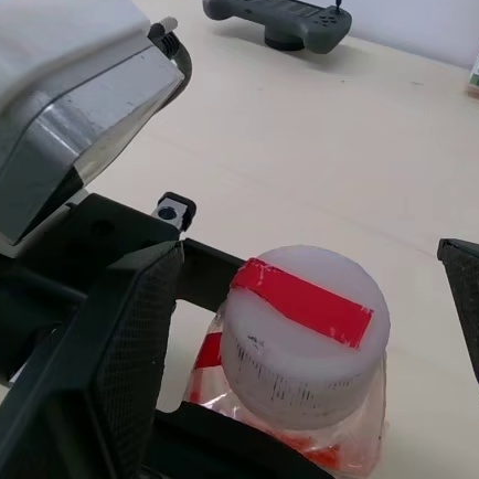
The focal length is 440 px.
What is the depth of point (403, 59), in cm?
62.1
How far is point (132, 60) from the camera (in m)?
0.088
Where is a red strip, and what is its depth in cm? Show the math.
Pixel: (301, 320)
Edges: (236, 273), (365, 330)
Apparent size = √((365 − 236)² + (330 − 273)²) = 141 px
Physical size ≈ 3.3 cm
Depth = focal length × physical size ÷ apparent size = 440 × 3.3 ÷ 141 = 10.3 cm
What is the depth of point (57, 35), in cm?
7.5
